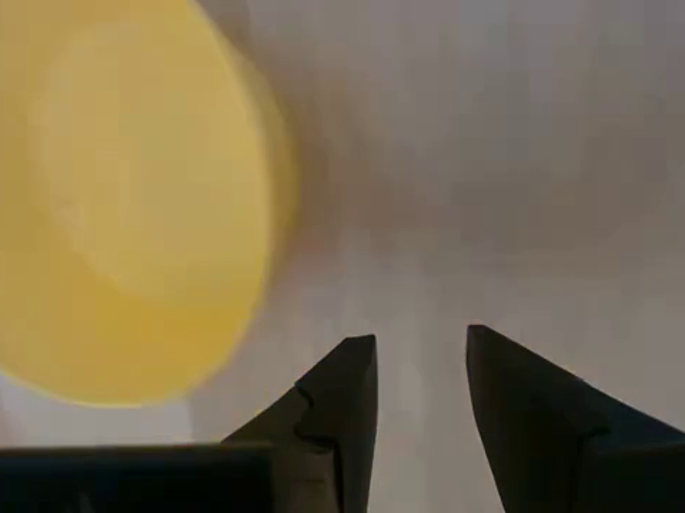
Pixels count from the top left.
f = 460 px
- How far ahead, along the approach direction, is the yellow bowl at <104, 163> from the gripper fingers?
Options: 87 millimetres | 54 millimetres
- 54 millimetres
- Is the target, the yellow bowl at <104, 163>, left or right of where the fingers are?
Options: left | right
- left
